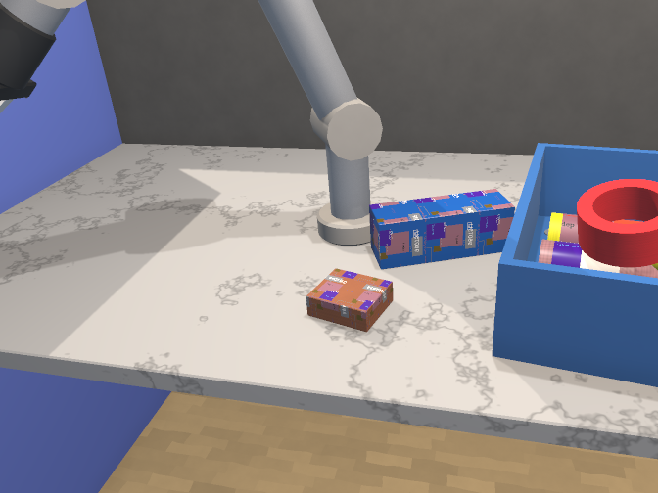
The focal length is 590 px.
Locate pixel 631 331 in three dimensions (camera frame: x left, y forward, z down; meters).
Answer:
(-0.298, 0.569, 0.083)

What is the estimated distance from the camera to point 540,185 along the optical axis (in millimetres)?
900

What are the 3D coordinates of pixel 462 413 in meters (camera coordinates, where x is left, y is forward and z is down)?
(-0.133, 0.582, 0.166)

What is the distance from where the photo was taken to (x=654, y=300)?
0.55 meters

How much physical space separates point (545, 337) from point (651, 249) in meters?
0.16

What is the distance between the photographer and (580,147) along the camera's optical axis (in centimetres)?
86.5

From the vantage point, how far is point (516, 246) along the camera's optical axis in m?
0.62

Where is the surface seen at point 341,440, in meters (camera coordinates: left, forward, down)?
(-0.032, 1.518, 0.502)

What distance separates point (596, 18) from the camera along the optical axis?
1031 millimetres

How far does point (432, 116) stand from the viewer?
3.931 feet

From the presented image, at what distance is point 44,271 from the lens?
90.2 centimetres

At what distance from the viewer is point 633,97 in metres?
1.08

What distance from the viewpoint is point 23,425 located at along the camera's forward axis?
3.932 feet
